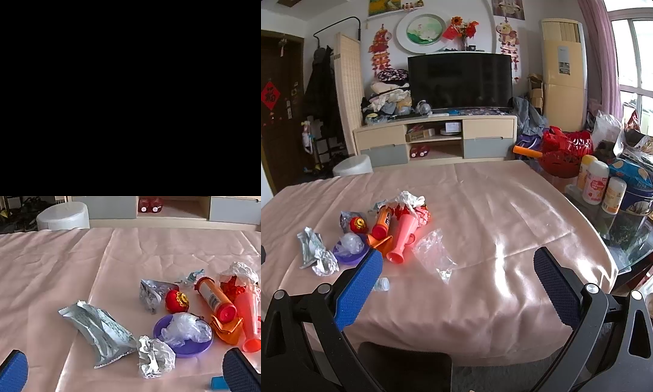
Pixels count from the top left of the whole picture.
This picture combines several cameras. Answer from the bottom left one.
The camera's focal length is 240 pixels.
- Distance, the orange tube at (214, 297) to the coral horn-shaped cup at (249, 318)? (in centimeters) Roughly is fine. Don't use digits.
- Six centimetres
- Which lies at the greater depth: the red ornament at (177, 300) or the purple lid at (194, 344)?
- The red ornament
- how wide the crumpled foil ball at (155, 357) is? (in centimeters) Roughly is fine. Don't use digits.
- Four centimetres
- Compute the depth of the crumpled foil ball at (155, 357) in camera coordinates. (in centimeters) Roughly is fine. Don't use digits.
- Twenty-six centimetres
